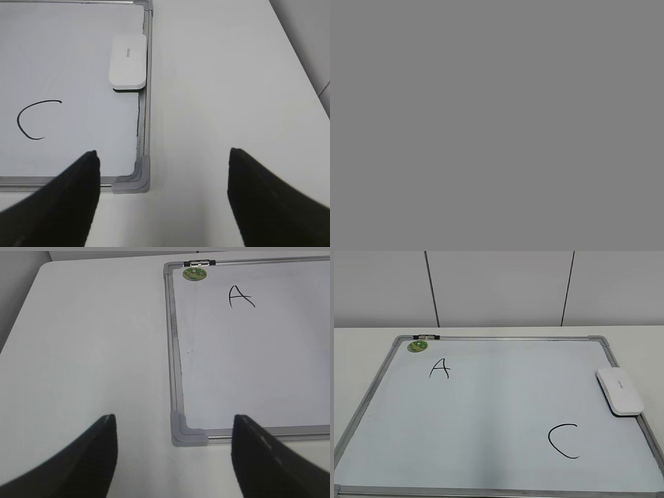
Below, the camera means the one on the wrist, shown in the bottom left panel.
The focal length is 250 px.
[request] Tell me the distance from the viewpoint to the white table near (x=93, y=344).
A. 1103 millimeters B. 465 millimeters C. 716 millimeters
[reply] B
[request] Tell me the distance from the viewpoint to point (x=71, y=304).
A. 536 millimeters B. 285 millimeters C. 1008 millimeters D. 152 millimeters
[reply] A
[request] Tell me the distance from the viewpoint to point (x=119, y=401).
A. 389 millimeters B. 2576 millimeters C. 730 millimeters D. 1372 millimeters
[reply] A
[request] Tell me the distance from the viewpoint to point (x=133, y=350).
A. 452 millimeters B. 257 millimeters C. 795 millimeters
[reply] A
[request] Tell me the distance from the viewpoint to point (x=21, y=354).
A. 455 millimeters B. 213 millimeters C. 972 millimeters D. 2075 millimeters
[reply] A
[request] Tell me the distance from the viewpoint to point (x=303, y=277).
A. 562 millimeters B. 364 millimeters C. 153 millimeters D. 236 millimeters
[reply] A
